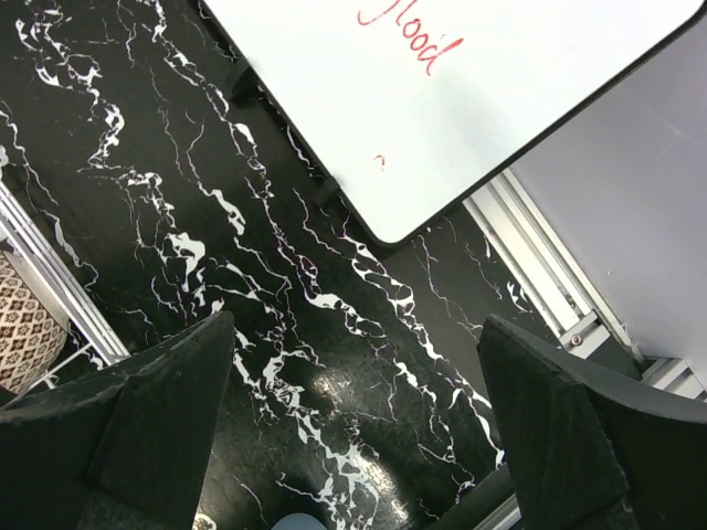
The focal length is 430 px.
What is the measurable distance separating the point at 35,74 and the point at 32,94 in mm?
21

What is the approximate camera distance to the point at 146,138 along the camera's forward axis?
42.2 cm

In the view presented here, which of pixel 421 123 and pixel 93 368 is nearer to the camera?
pixel 421 123

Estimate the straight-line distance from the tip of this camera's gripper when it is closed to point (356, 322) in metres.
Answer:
0.277

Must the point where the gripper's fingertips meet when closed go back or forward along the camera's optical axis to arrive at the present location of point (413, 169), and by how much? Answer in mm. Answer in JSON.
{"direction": "forward", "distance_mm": 227}

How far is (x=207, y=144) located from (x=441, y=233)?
253 mm

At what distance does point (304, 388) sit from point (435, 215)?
0.201 metres

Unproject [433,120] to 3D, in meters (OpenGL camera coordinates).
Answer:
(0.063, 0.124, -0.358)

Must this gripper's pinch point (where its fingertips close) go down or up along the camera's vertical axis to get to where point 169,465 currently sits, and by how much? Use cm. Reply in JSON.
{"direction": "down", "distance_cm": 2.7}

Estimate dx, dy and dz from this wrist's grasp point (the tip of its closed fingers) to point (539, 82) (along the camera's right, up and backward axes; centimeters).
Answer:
(13.5, 15.7, -16.6)

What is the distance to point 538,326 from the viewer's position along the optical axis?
0.449 m

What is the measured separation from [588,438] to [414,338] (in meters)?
0.354

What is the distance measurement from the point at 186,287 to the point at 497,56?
33.2 centimetres

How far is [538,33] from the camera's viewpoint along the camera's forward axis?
1.009 ft

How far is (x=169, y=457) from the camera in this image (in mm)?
101

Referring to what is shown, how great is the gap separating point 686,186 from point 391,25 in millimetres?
277

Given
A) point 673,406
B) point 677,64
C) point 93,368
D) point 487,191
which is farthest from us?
point 487,191

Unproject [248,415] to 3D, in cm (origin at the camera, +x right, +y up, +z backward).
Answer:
(-10.2, -13.5, -39.9)

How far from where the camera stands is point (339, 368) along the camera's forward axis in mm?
416

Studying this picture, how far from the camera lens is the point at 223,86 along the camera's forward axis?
44.1 centimetres

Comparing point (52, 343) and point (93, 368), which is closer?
point (52, 343)

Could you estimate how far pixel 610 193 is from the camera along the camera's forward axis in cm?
41.9

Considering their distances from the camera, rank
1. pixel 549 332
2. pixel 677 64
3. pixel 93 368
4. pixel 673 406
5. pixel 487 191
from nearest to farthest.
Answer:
pixel 673 406 → pixel 677 64 → pixel 93 368 → pixel 549 332 → pixel 487 191

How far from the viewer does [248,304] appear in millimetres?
413

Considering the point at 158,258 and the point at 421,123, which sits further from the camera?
the point at 158,258

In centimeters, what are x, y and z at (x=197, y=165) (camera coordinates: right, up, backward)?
(-15.9, 10.3, -42.5)

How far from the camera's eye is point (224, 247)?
1.369 ft
